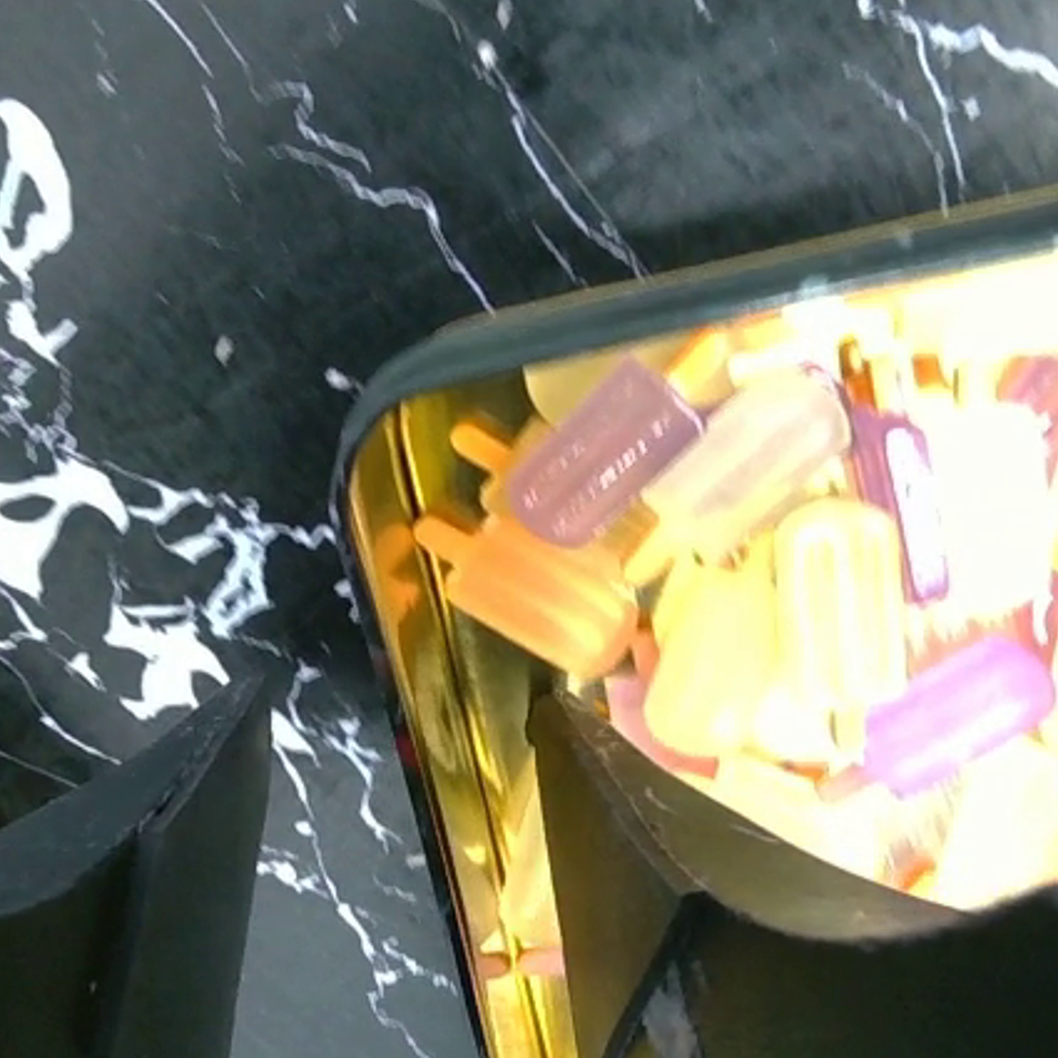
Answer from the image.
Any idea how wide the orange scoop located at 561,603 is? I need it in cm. around 1.4 cm
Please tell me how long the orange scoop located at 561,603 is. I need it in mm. around 34 mm
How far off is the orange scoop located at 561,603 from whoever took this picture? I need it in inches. around 5.4 in
